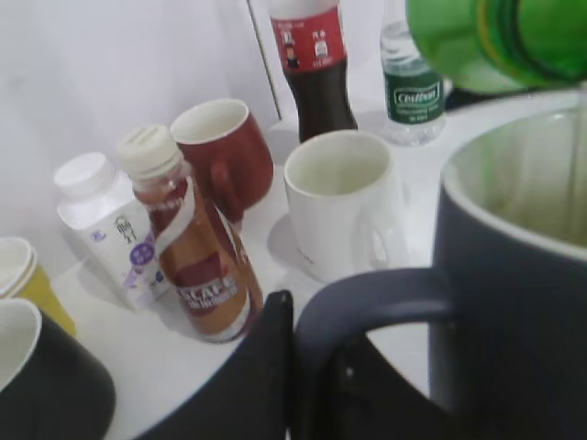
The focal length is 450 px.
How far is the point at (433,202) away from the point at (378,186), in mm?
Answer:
119 millimetres
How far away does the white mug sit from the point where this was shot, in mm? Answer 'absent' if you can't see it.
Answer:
298 millimetres
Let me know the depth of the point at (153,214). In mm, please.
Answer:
269 millimetres
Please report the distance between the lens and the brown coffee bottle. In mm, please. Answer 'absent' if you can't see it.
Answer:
277 millimetres
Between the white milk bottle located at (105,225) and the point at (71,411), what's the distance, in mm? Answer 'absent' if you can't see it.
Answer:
122 millimetres
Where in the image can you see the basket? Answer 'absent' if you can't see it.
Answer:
absent
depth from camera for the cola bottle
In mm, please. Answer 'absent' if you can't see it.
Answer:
398 millimetres
